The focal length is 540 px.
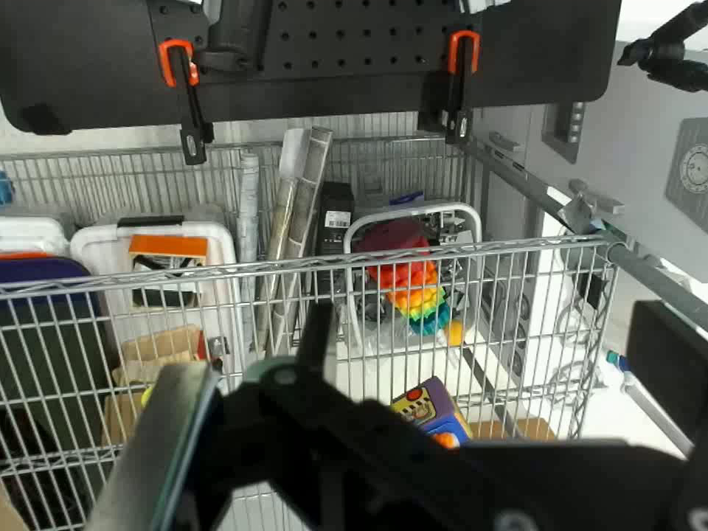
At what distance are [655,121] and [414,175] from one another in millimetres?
678

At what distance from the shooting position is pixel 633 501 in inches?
3.22

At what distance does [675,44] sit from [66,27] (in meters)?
0.62

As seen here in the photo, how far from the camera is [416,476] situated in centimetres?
8.1

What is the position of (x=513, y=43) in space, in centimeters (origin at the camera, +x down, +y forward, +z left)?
(-23.7, 56.7, -17.0)

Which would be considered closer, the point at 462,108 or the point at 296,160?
the point at 462,108

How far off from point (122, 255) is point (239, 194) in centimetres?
28.4

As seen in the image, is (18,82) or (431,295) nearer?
(18,82)

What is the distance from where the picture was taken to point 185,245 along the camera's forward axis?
1032 mm

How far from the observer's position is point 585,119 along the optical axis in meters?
0.87

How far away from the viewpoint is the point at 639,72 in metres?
0.73

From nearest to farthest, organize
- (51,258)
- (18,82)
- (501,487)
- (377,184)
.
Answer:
(501,487), (18,82), (51,258), (377,184)

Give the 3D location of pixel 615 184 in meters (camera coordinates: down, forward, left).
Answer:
(-0.125, 0.809, -0.403)

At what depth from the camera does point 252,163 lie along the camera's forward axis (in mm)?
1189

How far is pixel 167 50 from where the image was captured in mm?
497

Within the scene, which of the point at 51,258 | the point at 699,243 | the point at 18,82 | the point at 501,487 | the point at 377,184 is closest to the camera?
the point at 501,487

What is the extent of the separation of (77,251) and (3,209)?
295mm

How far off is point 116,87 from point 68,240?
0.61 meters

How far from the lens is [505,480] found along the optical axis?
0.281ft

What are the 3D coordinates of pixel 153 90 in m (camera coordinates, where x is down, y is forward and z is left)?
(-0.167, 0.532, 0.190)

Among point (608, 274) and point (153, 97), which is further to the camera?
point (608, 274)

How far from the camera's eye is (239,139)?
3.989 ft

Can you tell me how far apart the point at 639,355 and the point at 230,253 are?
0.97 m
